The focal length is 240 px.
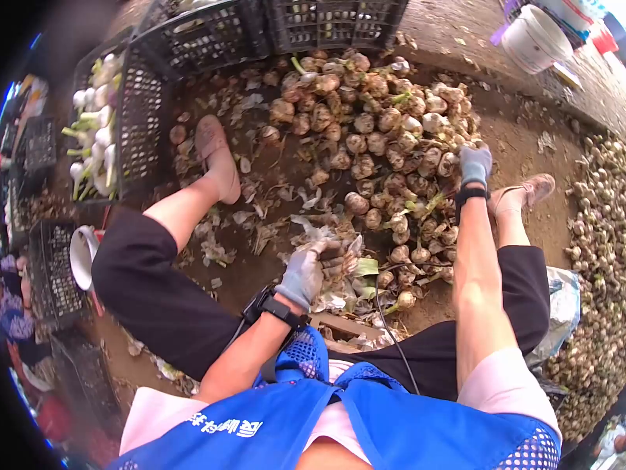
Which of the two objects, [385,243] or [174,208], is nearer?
[174,208]

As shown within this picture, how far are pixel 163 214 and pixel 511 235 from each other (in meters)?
0.733

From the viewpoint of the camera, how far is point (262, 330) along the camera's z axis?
339 mm

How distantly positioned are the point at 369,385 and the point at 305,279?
0.634ft

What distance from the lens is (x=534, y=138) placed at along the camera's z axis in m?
0.531

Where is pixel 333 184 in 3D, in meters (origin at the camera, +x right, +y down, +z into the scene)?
(0.051, -0.128, 0.608)

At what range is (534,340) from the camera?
0.240 meters

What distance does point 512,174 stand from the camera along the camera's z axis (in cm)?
57.0

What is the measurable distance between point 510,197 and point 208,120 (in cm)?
82.8

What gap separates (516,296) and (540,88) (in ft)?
2.537

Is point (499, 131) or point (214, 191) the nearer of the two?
point (214, 191)

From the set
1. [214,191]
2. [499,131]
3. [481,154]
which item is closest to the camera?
[481,154]

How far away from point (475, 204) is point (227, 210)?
1.955 ft

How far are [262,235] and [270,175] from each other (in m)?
0.157

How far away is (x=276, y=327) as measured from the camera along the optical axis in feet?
1.131

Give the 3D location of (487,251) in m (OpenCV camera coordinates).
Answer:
(0.260, 0.027, 0.295)

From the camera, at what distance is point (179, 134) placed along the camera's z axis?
0.561m

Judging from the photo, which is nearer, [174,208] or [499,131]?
[174,208]

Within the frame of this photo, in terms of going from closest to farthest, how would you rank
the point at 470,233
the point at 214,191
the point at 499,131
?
the point at 470,233 → the point at 214,191 → the point at 499,131

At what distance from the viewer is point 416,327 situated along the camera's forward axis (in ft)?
2.009

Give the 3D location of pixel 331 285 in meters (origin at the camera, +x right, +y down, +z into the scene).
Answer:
(0.045, 0.125, 0.597)

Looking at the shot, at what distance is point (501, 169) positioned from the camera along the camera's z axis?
22.34 inches

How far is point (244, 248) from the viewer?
648mm
